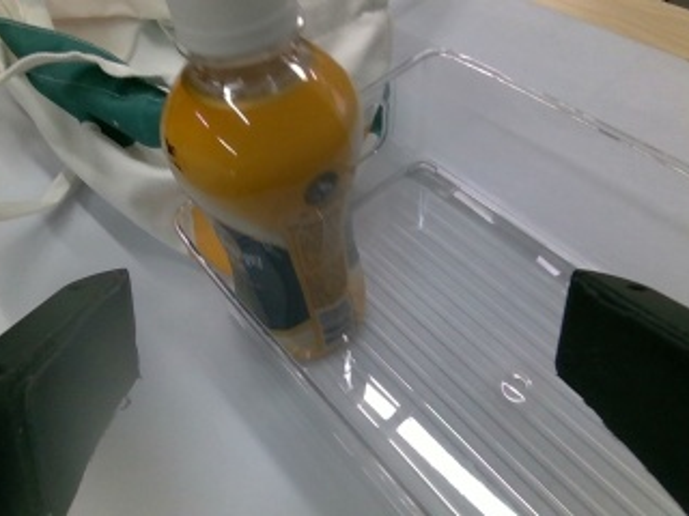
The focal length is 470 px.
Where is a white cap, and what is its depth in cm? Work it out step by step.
Position in the image: (225, 29)
Opposite edges: (175, 29), (296, 29)
Apparent span = 296 − 175 = 121 px
Physical span ≈ 2.7 cm
Depth = focal length × physical span ÷ apparent span = 470 × 2.7 ÷ 121 = 10.5 cm
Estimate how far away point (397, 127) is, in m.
0.31
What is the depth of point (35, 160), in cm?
33.1
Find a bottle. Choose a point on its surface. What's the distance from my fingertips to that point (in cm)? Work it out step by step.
Where the fingertips would meet: at (339, 284), depth ≈ 11.2 cm
Bottle: at (261, 121), depth ≈ 11.6 cm
Forward = object depth − fingertip depth = 11.6 − 11.2 = 0.4 cm
Right of the fingertips ≈ -1.9 cm
Down from the fingertips ≈ -4.0 cm
Distance = √(forward² + right² + down²) = √(0.4² + (-1.9)² + (-4.0)²) = 4.4 cm
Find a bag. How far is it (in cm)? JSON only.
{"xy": [89, 91], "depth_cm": 22.4}
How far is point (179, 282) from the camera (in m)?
0.26
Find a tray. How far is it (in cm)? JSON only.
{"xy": [511, 194], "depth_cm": 26.5}
